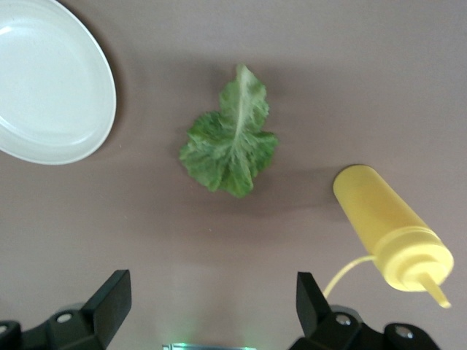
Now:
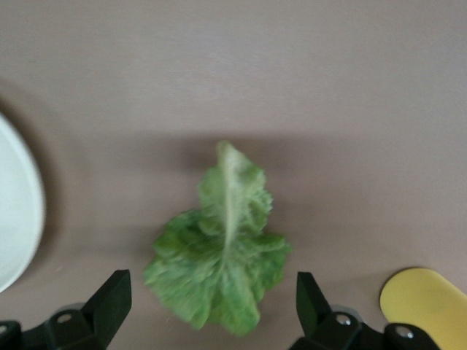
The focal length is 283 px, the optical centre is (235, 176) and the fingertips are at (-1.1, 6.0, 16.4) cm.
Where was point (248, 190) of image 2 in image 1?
[254, 99]
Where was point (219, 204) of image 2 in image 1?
[233, 107]
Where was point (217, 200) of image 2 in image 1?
[232, 105]
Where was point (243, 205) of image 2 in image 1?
[249, 109]
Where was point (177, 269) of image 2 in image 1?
[202, 150]
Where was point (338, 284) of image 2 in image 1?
[307, 171]
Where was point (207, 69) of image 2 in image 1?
[233, 7]
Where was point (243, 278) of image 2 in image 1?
[244, 160]
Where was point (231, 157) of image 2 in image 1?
[245, 75]
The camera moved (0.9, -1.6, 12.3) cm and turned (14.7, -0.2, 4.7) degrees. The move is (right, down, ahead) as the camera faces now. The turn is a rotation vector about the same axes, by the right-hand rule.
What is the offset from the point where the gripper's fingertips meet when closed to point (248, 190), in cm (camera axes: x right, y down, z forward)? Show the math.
Match in image 1: (254, 99)
Lens distortion: small
Corrected for the turn = (254, 99) rotated by (-14.7, 0.2, -4.7) degrees = (251, 172)
Disparity in y = 172 - 190 = -18 px
Pixels from centre = 172 - 176 = -4 px
Depth = (focal length * move down - pixels from centre * move ahead) / disparity = (283 * (-1.6) - (-4) * 12.3) / (-18) = (-452.8 - (-49.2)) / (-18) = -403.6 / (-18) = 22.4 cm
Right of the camera = (x - centre x) * depth / focal length = (248 - 235) * 22.4 / 283 = 1.0 cm
Down from the camera = (y - centre y) * depth / focal length = (190 - 176) * 22.4 / 283 = 1.1 cm
From the fingertips = (right, down, depth) - fingertips = (1.0, 1.1, 22.4) - (-1.1, 6.0, 16.4) = (2.1, -4.9, 6.0) cm
Between the fingers? no
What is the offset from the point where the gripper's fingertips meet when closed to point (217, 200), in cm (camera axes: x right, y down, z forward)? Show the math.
Match in image 1: (232, 105)
Lens distortion: small
Corrected for the turn = (232, 105) rotated by (-14.7, 0.2, -4.7) degrees = (230, 179)
Disparity in y = 179 - 200 = -21 px
Pixels from centre = 179 - 176 = 3 px
Depth = (focal length * move down - pixels from centre * move ahead) / disparity = (283 * (-1.6) - 3 * 12.3) / (-21) = (-452.8 - 36.9) / (-21) = -489.7 / (-21) = 23.3 cm
Right of the camera = (x - centre x) * depth / focal length = (217 - 235) * 23.3 / 283 = -1.5 cm
Down from the camera = (y - centre y) * depth / focal length = (200 - 176) * 23.3 / 283 = 2.0 cm
From the fingertips = (right, down, depth) - fingertips = (-1.5, 2.0, 23.3) - (-1.1, 6.0, 16.4) = (-0.4, -4.0, 6.9) cm
Between the fingers? no
